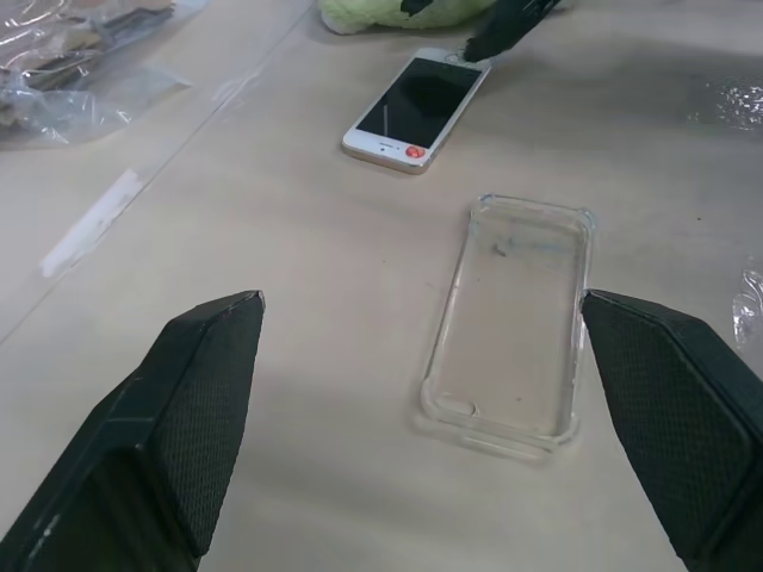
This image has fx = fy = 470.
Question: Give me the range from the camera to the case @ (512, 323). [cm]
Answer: Its depth is about 20.8 centimeters.

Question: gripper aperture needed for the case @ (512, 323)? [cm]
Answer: About 6.0 centimeters across.

